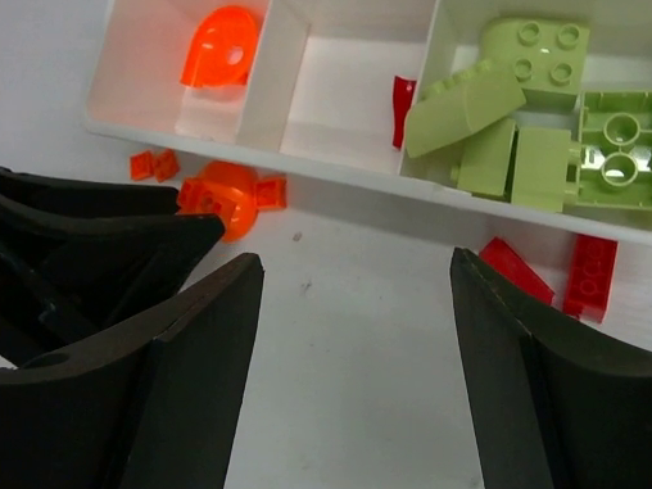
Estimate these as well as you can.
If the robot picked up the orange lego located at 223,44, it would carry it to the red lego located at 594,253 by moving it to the right in the frame.
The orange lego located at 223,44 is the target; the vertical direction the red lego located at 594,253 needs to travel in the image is up.
